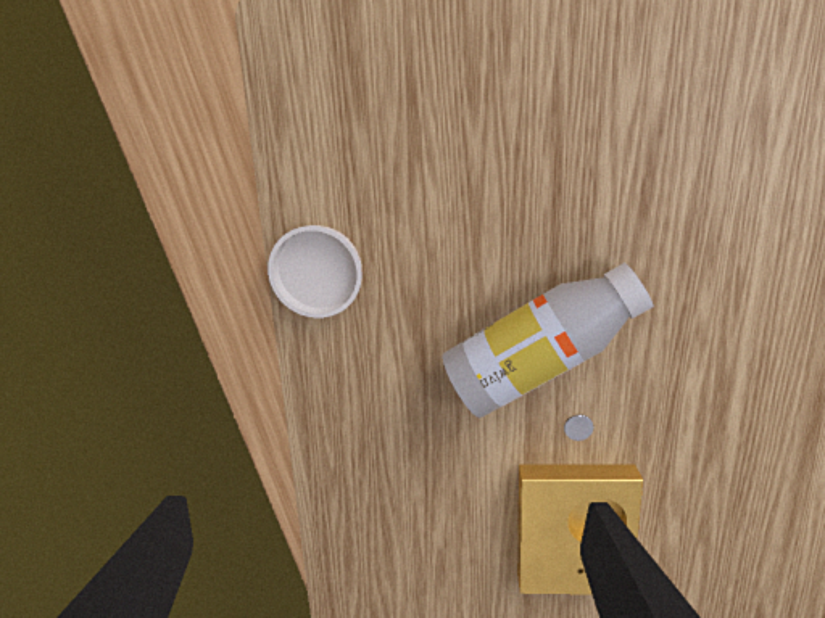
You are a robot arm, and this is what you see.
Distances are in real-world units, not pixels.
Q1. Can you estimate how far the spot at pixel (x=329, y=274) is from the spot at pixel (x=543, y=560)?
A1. 10 inches

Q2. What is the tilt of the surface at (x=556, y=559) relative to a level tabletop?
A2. 0°

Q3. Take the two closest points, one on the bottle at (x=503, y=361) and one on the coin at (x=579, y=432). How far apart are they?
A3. 2 inches

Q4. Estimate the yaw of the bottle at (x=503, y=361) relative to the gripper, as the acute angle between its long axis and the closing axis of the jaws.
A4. 36°

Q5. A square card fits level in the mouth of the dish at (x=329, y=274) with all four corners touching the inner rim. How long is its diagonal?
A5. 2 inches

